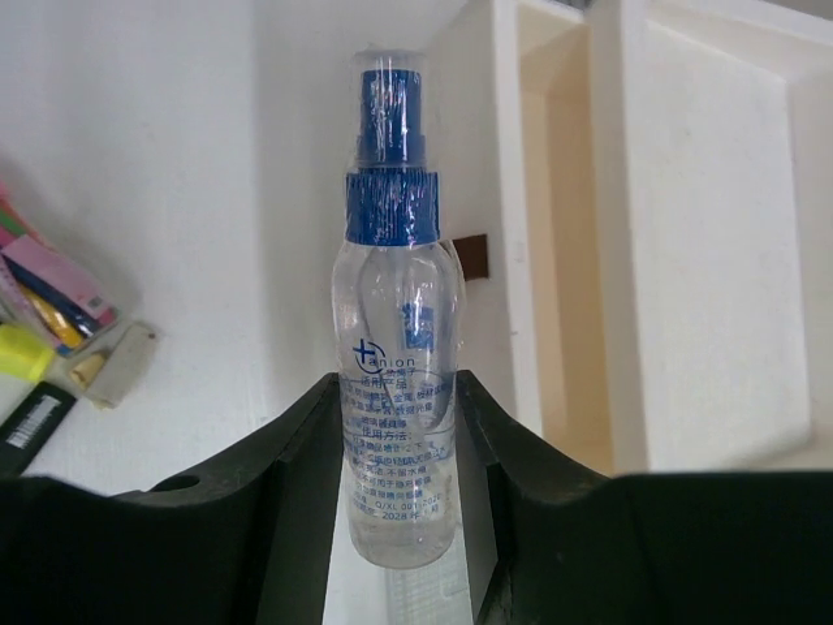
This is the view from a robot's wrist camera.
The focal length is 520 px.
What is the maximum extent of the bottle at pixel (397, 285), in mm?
129
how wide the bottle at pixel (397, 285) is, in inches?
1.2
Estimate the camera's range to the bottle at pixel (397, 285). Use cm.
11.9
